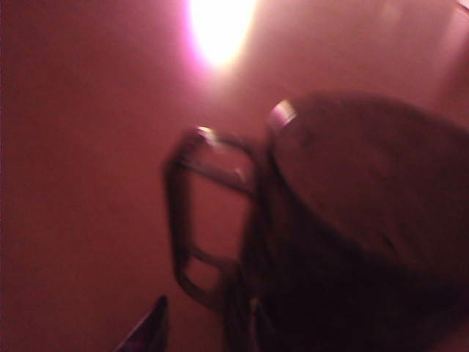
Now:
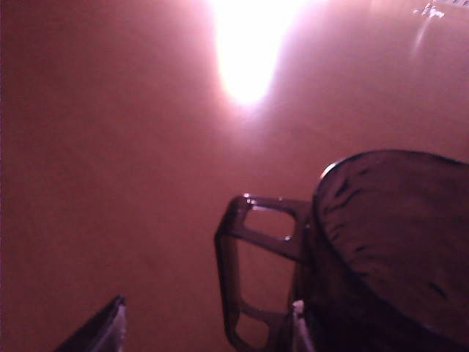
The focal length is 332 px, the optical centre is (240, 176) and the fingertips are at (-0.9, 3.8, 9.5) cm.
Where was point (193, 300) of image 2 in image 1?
[150, 247]
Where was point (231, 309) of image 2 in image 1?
[181, 251]
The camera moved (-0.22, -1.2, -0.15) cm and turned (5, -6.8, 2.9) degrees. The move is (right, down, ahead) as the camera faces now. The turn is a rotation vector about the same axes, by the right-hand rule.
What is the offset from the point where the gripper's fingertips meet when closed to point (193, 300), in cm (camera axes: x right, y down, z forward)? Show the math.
Same point in image 1: (150, 247)
Lens distortion: small
With the camera's turn undone = (150, 247) rotated by (-5, 6.8, -2.9) degrees = (194, 279)
Parallax in y = 279 - 300 = -21 px
Pixels from centre = 279 - 176 = 103 px
Depth = (focal length * move down - pixels from centre * move ahead) / parallax = (332 * (-1.2) - 103 * (-0.15)) / (-21) = (-398.4 - (-15.45)) / (-21) = -382.95 / (-21) = 18.2 cm
Right of the camera = (x - centre x) * depth / focal length = (193 - 240) * 18.2 / 332 = -2.6 cm
Down from the camera = (y - centre y) * depth / focal length = (300 - 176) * 18.2 / 332 = 6.8 cm
Offset = (right, down, depth) - fingertips = (-2.6, 6.8, 18.2) - (-0.9, 3.8, 9.5) = (-1.7, 3.0, 8.7) cm
Between the fingers? no
